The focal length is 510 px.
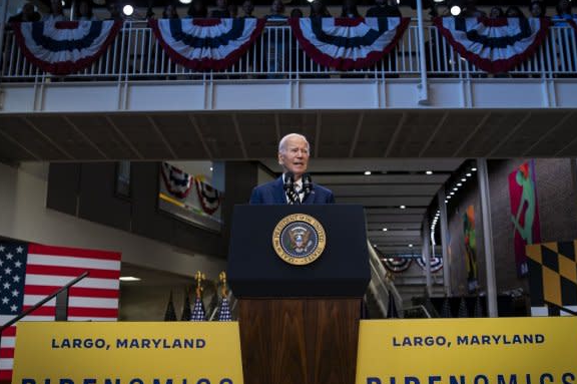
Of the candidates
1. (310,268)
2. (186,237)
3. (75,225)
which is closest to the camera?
(310,268)

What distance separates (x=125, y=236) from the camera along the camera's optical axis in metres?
14.2

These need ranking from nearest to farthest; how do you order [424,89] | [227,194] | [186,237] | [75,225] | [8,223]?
[424,89], [8,223], [75,225], [186,237], [227,194]

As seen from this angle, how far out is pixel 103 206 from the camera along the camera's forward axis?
13397 mm

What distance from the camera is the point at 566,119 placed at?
8.94 metres

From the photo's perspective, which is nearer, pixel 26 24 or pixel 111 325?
pixel 111 325

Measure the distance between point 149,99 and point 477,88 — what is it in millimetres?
5580

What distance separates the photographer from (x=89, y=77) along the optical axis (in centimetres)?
938

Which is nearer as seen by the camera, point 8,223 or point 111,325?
point 111,325

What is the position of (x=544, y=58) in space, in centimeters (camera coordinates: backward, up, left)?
(-961, 252, -484)

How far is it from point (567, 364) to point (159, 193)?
1417cm

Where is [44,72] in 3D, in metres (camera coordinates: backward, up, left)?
(-9.09, 2.02, 4.15)

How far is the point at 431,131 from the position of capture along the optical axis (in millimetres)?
9508

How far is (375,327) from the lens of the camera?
111 inches

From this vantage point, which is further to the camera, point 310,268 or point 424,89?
point 424,89

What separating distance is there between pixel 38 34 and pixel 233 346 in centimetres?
820

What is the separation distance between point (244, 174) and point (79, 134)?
40.5ft

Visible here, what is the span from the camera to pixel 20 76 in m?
8.82

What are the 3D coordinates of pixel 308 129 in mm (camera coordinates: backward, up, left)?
(-9510, 1137, -367)

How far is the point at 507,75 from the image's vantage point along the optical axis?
30.7 ft

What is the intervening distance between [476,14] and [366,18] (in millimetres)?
2422

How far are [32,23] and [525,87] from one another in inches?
336

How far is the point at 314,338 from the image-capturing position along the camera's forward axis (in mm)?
2607
